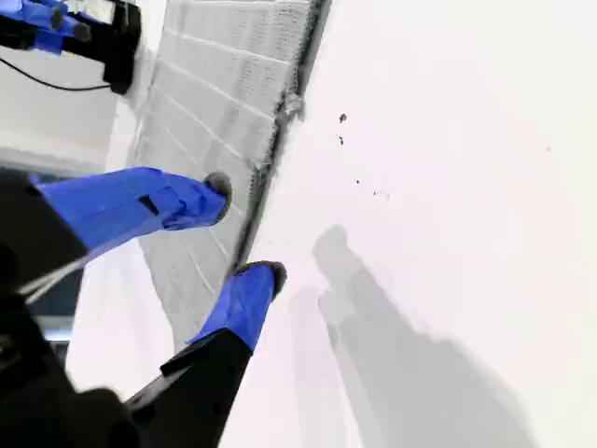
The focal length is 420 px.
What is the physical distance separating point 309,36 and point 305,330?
0.402 ft

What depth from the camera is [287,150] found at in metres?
0.184

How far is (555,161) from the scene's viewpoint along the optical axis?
0.089 m

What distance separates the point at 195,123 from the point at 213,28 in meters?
0.066

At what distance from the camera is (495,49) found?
0.345 ft

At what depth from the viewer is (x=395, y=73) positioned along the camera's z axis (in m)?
0.134

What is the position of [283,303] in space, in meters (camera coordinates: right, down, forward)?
(-0.008, 0.032, 0.167)

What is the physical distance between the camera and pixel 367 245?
13.1 centimetres

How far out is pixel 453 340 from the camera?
0.332ft

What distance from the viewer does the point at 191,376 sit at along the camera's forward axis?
0.085 meters

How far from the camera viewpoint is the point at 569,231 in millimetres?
84

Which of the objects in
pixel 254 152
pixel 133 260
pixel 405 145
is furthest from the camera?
pixel 133 260

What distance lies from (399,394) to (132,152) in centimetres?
46.9

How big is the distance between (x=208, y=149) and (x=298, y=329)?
0.151 metres

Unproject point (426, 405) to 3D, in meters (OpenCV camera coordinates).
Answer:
(0.031, 0.045, 0.105)

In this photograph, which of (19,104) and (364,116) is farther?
(19,104)

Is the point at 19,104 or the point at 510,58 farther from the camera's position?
the point at 19,104

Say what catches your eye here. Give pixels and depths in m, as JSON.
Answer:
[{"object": "towel", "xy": [224, 84], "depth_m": 0.257}]
